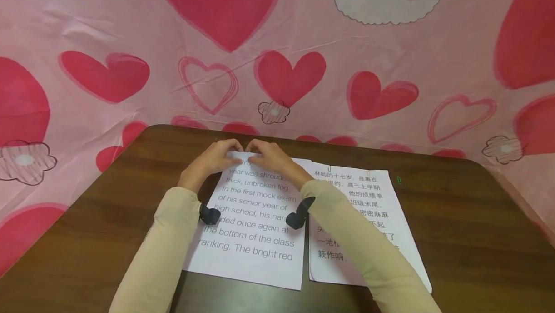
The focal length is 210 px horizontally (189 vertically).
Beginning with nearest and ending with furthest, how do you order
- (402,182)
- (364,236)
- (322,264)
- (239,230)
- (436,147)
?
(364,236) → (322,264) → (239,230) → (402,182) → (436,147)

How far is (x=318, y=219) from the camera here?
1.127 ft

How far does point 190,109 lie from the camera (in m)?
0.591

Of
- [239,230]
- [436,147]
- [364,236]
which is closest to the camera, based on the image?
[364,236]

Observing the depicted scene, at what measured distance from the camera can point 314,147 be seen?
0.647 m

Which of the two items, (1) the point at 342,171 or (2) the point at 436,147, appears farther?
(2) the point at 436,147

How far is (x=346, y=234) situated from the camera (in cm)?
31.1

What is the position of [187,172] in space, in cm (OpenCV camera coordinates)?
(-17.1, 3.4, 39.9)

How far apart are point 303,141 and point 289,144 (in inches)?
1.82

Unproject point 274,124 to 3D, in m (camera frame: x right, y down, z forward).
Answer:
(-0.009, -0.102, 0.600)

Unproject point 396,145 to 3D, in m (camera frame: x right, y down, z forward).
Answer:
(0.348, -0.035, 0.611)

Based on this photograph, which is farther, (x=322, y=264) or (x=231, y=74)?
(x=231, y=74)

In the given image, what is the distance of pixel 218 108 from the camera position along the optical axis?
576 millimetres

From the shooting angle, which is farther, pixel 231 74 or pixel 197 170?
pixel 231 74

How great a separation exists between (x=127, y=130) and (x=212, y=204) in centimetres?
34.3

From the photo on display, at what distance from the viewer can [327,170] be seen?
550 millimetres

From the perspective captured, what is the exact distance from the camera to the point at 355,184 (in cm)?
52.3

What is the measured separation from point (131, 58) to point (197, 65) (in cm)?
13.2

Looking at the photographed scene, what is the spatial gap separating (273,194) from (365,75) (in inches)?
14.30

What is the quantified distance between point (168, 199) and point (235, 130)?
1.113ft

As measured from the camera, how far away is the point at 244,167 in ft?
1.689

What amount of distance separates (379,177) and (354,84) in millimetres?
265

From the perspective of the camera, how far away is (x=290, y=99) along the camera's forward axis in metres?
0.536
